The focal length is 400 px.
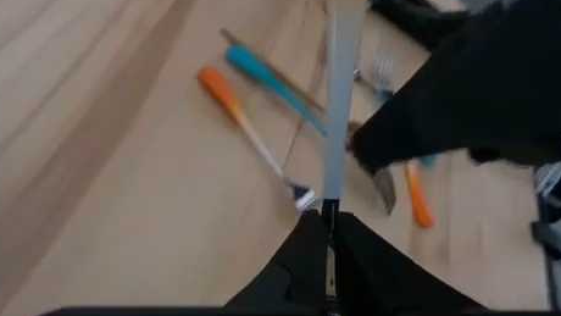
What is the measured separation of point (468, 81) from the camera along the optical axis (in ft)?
0.267

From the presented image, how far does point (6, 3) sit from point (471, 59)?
29.8cm

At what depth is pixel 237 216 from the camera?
278 mm

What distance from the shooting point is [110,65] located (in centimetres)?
28.2

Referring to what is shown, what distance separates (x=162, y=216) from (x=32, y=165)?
0.079m

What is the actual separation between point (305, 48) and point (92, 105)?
209 mm

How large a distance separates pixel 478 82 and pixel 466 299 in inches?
1.75

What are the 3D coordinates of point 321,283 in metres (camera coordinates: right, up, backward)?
(0.007, -0.021, -0.066)

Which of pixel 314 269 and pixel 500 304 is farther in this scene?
pixel 500 304

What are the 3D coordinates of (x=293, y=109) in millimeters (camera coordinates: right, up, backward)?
(12, 43, -348)

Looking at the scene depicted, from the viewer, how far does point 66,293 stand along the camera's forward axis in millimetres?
212

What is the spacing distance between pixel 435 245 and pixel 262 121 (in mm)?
198

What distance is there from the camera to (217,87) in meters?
0.311

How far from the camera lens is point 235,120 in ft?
1.026

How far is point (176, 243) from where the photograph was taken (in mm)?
251

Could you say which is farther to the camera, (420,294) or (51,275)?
(51,275)

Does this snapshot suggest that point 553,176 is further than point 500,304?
Yes

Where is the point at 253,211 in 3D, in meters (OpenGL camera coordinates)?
(-0.019, -0.039, -0.286)

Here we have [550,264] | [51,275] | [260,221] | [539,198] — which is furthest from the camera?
[539,198]

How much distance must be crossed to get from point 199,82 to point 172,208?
0.347 feet

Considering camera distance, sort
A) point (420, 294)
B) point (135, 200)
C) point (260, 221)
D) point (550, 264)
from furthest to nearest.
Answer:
point (550, 264), point (260, 221), point (135, 200), point (420, 294)

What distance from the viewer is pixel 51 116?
0.815 feet

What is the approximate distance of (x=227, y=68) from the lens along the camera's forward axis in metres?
0.332
